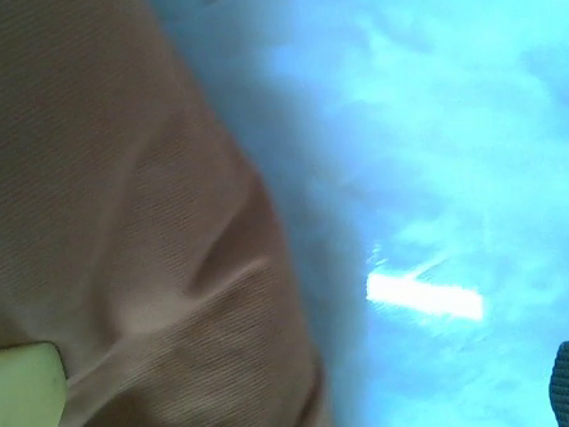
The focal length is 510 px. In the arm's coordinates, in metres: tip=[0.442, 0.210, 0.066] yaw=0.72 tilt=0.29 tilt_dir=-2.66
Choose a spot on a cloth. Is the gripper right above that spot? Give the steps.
Cloth: at (146, 287)
Spot straight below the gripper: (362, 232)
Offset right in the picture ~ -0.037 m
Offset up in the picture ~ 0.008 m (as if seen from straight overhead; perspective puts the point's pixel below the landing spot)
Picture right, in the arm's axes = (cos(yaw), sin(yaw)) = (cos(0.72), sin(0.72)) = (0.752, 0.659)
Picture up, in the arm's axes = (-sin(yaw), cos(yaw)) = (-0.659, 0.752)
Move = offset right * picture right + offset up * picture up = -0.037 * (0.752, 0.659) + 0.008 * (-0.659, 0.752) = (-0.033, -0.018) m
Target = tip + move = (0.442, 0.210) + (-0.033, -0.018) = (0.409, 0.192) m
Length of the move = sqrt((-0.033)**2 + (-0.018)**2) = 0.038 m
Lined up (within 0.02 m)? 0.038 >= 0.02, so no
